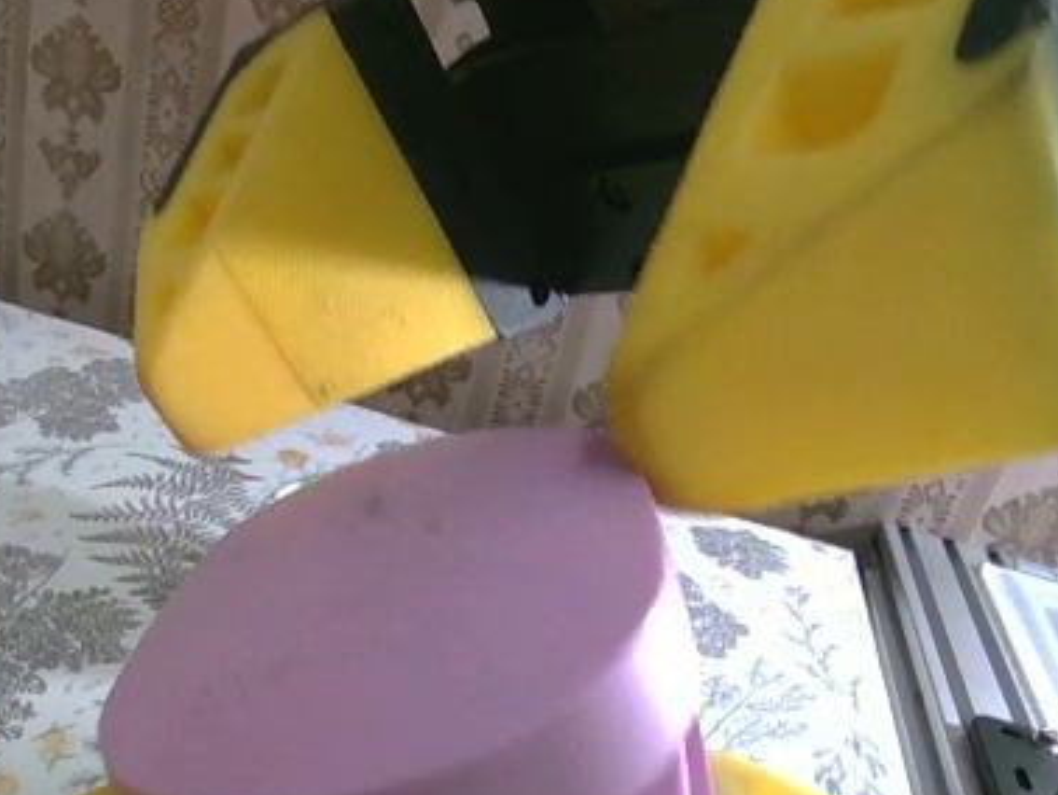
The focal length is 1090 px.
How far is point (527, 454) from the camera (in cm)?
9.1
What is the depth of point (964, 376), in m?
0.08
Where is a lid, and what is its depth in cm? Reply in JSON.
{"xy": [418, 678], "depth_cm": 6.4}
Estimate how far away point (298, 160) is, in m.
0.15
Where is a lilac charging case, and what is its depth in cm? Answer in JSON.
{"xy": [404, 757], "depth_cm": 5.7}
